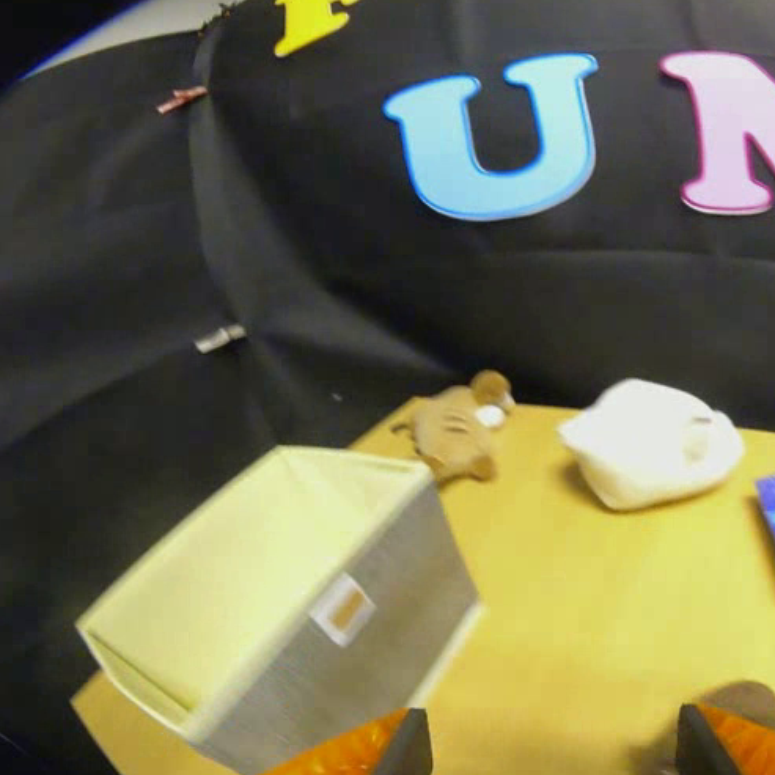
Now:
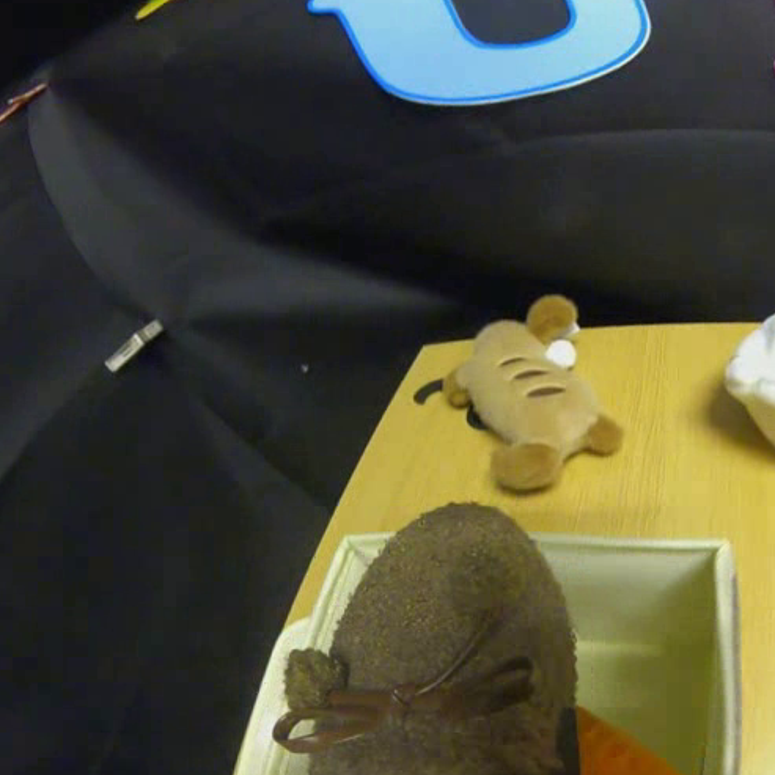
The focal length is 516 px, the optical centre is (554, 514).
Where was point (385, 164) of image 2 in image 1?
[416, 254]
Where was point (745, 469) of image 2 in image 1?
[567, 505]
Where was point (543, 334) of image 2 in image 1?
[480, 398]
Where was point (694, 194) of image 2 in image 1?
[615, 306]
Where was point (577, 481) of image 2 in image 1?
[453, 493]
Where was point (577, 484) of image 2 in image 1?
[452, 494]
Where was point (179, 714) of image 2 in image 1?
hidden
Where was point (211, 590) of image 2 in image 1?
hidden
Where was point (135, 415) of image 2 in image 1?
[202, 389]
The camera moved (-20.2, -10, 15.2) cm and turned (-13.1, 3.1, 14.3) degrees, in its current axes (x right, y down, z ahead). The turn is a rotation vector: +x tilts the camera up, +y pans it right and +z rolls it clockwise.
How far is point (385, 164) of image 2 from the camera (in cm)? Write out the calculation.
Match in image 1: (416, 254)
Lens distortion: too large to triangulate
Depth by eye ~ 44.2 cm
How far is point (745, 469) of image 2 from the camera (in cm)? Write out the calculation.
Match in image 1: (567, 505)
Lens distortion: too large to triangulate
Depth by eye ~ 41.8 cm
